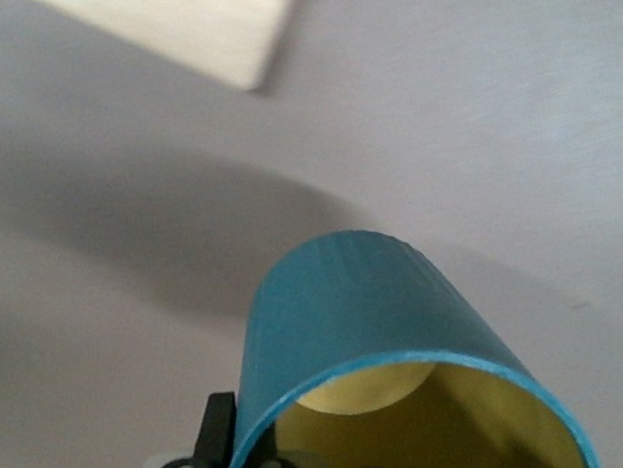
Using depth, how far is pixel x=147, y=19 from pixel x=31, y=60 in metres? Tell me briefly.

Close to 0.067m.

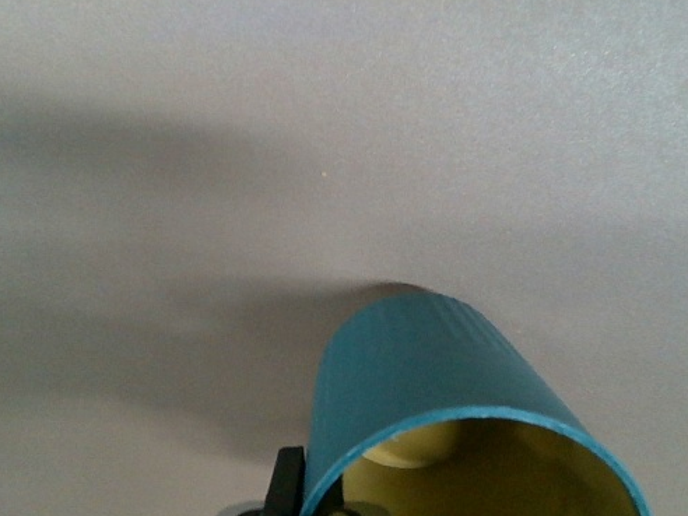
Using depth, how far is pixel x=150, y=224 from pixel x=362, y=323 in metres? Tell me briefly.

Close to 0.091m.

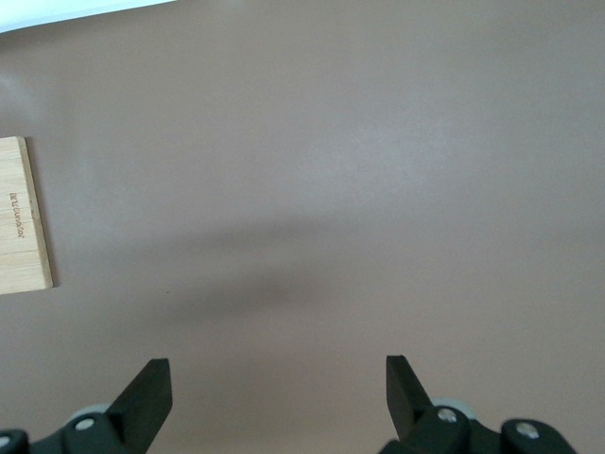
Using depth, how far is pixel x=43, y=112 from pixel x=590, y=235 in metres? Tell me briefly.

Close to 0.837m.

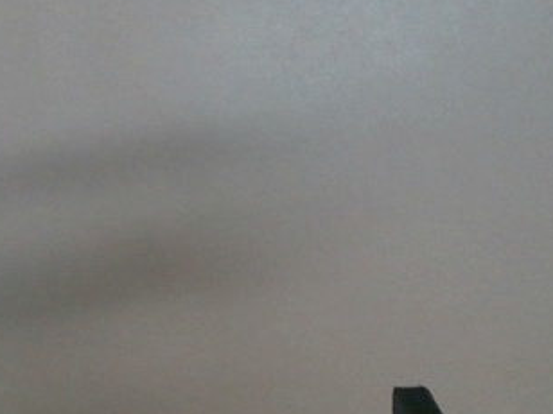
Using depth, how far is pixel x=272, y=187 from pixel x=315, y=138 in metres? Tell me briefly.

Close to 0.052m.

